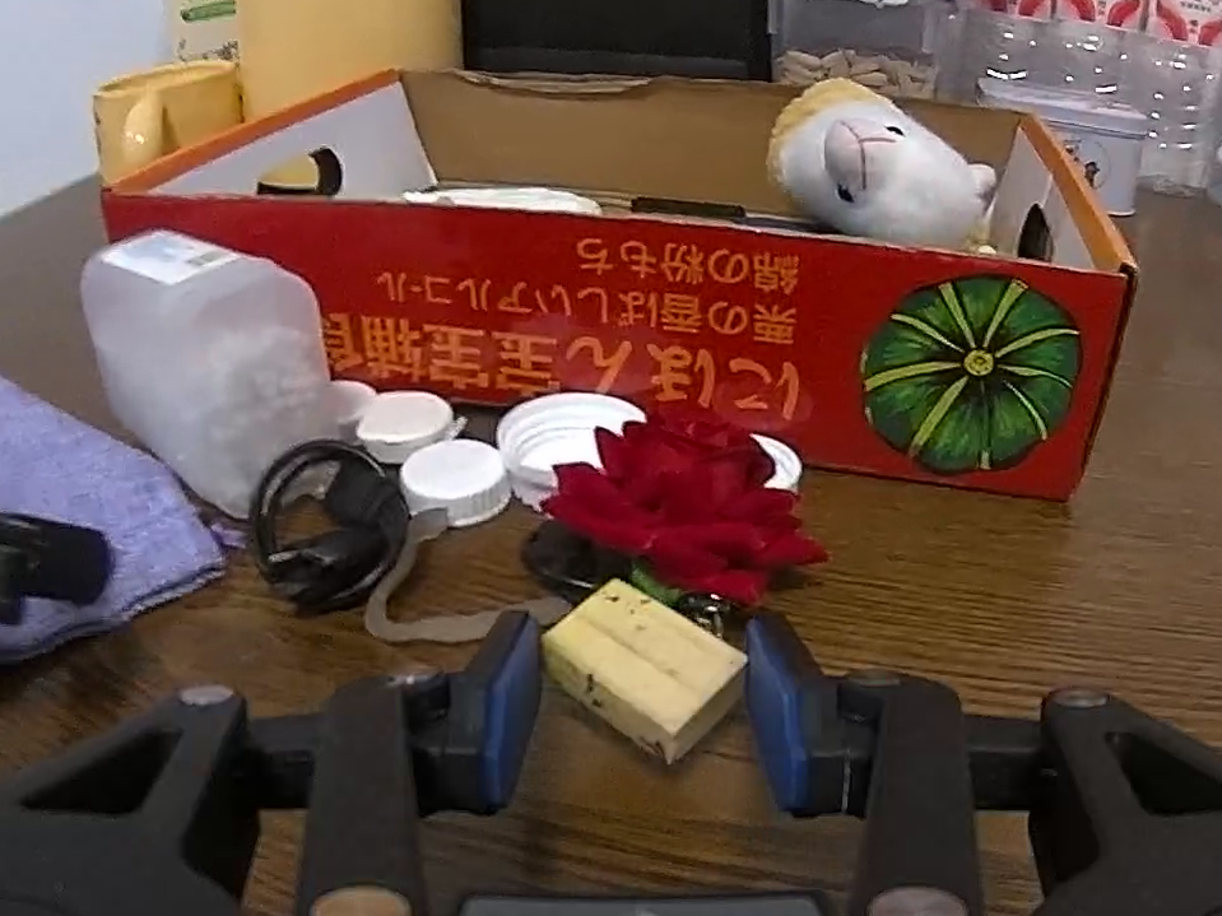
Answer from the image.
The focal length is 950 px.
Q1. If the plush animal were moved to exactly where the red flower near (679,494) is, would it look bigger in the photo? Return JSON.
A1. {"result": "yes"}

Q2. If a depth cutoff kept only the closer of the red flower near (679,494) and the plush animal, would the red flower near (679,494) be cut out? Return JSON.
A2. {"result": "no"}

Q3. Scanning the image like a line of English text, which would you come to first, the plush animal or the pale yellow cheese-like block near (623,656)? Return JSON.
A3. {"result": "the pale yellow cheese-like block"}

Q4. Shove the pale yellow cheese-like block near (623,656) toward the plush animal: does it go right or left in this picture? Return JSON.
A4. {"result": "right"}

